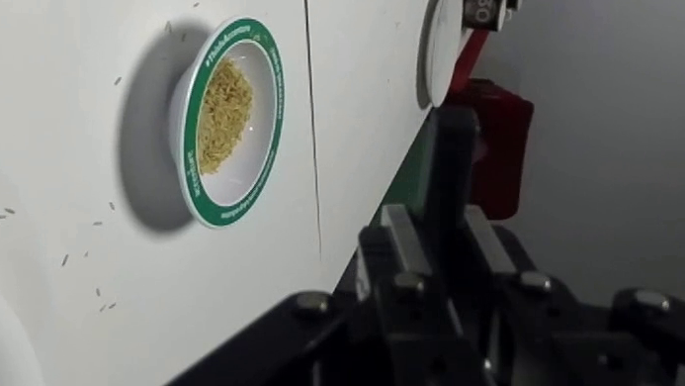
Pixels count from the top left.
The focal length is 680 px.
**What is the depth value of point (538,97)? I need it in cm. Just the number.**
218.4

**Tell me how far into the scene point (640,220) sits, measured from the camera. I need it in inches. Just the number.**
91.5

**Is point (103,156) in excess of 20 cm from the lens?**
Yes

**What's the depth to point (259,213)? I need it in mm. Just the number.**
696

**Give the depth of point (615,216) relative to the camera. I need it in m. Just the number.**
2.336

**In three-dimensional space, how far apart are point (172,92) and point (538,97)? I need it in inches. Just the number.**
73.0

